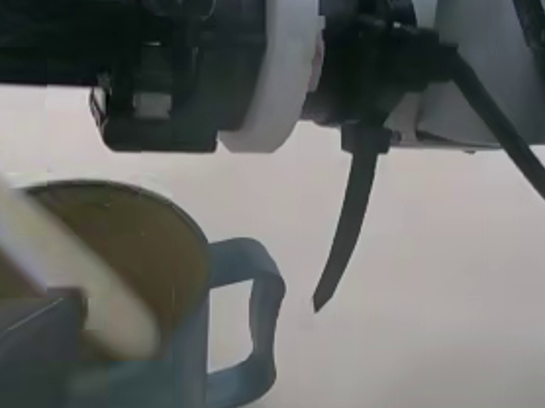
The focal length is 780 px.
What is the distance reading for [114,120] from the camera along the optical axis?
0.180m

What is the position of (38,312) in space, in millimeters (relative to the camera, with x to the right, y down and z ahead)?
(-25, 12, 84)

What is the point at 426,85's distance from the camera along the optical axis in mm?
204

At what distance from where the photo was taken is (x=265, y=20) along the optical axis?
0.176 m

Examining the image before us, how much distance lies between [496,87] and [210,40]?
83 mm

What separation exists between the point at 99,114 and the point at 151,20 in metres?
0.030

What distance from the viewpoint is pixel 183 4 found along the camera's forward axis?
0.542ft

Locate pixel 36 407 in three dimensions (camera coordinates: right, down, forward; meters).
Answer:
(-0.025, 0.021, 0.081)

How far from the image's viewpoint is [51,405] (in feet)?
0.280

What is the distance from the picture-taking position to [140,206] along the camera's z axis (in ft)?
0.784

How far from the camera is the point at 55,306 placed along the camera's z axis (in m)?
0.089

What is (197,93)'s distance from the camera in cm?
17.9

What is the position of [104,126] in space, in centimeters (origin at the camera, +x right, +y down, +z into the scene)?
(-3.9, -1.8, 18.2)

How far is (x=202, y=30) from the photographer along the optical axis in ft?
0.558
